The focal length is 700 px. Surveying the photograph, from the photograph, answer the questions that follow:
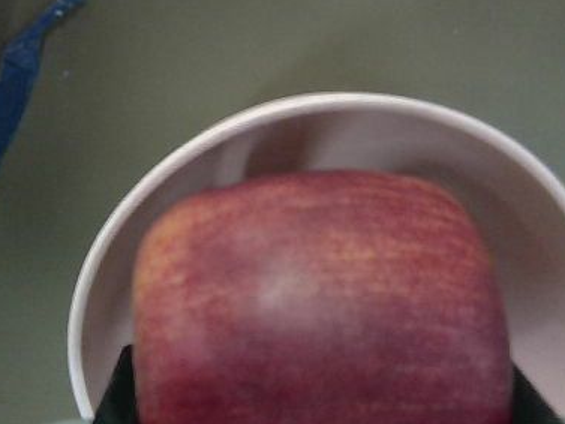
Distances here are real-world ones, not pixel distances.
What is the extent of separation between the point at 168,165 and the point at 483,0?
0.310 ft

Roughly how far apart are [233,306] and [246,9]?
0.092 m

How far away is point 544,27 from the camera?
187 millimetres

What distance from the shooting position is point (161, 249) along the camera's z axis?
0.424ft

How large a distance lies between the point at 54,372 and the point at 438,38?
15.0cm

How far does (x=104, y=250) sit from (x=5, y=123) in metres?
0.059

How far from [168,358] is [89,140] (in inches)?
3.53

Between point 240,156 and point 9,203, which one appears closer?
point 240,156

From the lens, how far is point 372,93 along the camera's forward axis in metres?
0.189

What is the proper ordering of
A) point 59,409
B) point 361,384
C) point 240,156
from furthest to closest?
point 59,409, point 240,156, point 361,384

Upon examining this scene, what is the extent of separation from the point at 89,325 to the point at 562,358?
0.362 feet

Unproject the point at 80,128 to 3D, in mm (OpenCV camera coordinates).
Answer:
(-55, -23, 188)

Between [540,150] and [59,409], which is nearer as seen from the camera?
[540,150]

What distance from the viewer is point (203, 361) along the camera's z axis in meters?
0.117

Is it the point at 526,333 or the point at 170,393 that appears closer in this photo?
the point at 170,393

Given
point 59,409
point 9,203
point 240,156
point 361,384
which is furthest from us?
point 59,409

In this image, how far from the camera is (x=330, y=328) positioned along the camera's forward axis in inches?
4.60

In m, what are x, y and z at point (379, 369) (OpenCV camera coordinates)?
(0.016, 0.026, 0.117)

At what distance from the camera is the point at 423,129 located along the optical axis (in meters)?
0.178

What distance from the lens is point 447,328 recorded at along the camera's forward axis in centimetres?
12.1

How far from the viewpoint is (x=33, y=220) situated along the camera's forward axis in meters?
0.197

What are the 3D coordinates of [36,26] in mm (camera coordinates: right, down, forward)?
(-63, -47, 177)

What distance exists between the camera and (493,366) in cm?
12.3
